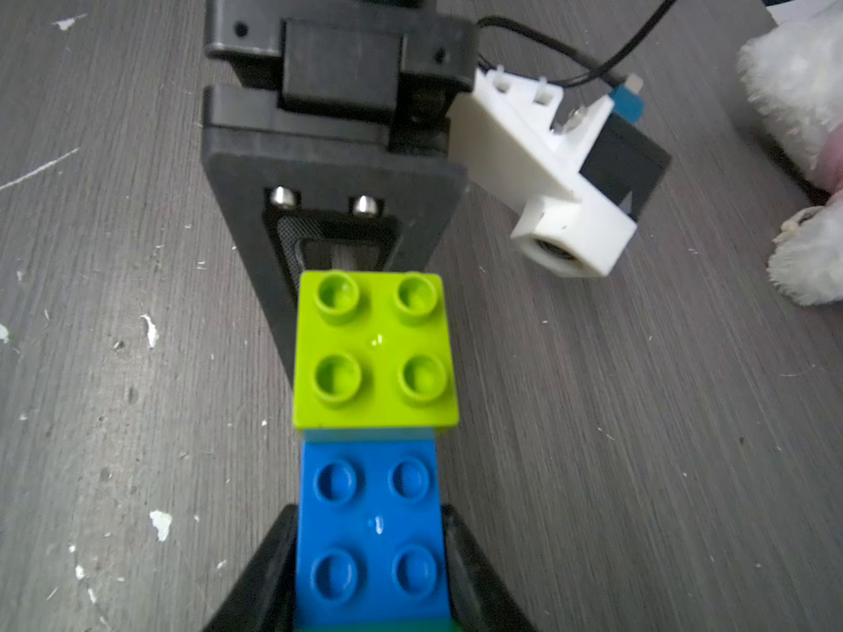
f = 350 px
(1) Is the robot's tool lined up with the lime green brick near (373, 358), allowing 2 cm of error?
Solution: No
(2) Robot, how far are your fingertips from the wide blue brick near (370, 573), in cm?
Solution: 2.4 cm
